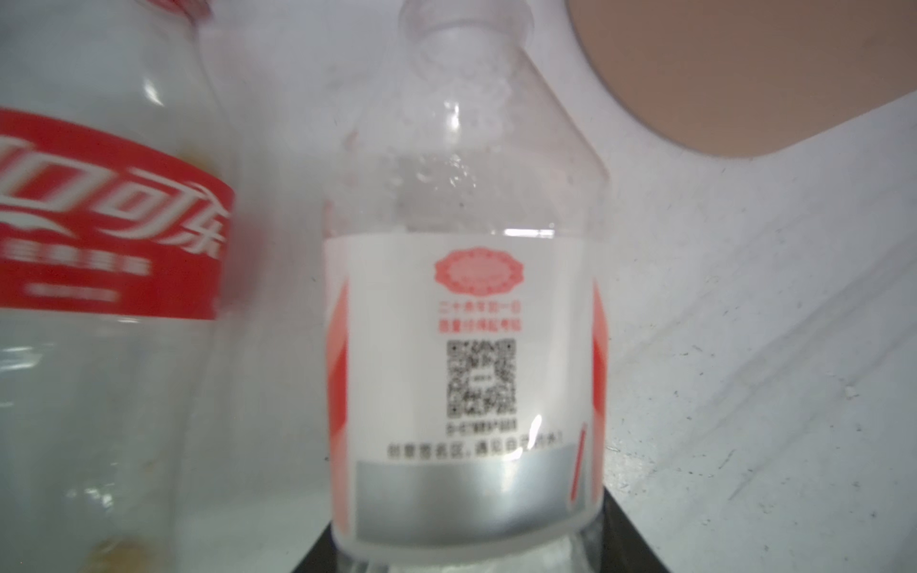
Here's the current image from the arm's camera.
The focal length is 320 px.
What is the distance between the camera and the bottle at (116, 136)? 8.8 cm.
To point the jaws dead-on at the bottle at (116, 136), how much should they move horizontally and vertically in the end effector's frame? Left by 9.7 cm / up by 8.3 cm.
